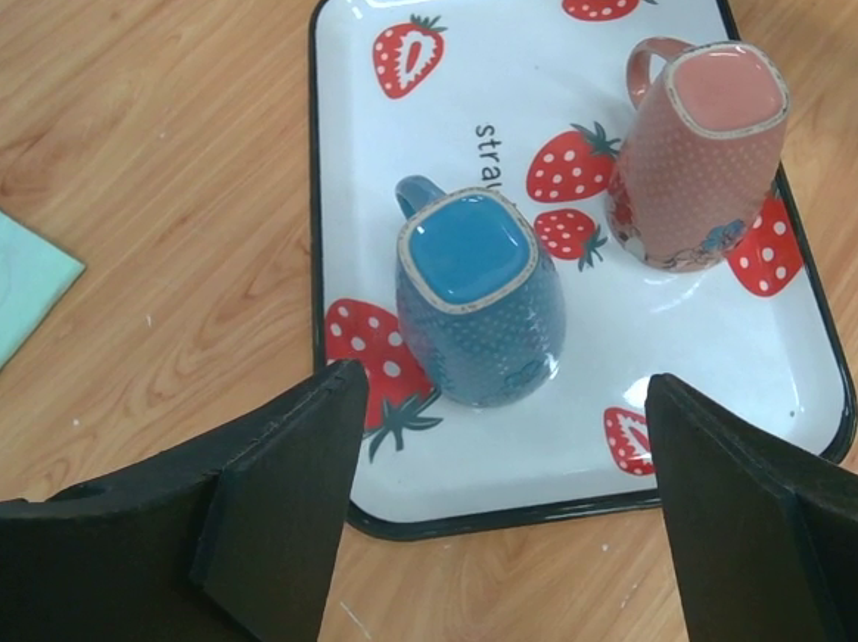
Q: If the arm must approach the blue mug seen at (481,308) from the side without crossing over the pink mug seen at (702,145) in the image, should it come from the right or left?
A: left
Q: If this photo were rotated 90 degrees clockwise, would the blue mug seen at (481,308) be above or below the pink mug seen at (702,145)?
A: above
